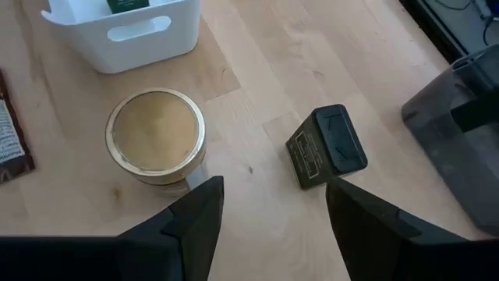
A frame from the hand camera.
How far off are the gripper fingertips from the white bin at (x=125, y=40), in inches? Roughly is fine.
8in, roughly.

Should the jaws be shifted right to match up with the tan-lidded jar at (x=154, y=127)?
No

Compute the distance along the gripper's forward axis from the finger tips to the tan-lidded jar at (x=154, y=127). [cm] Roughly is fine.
Still 5cm.

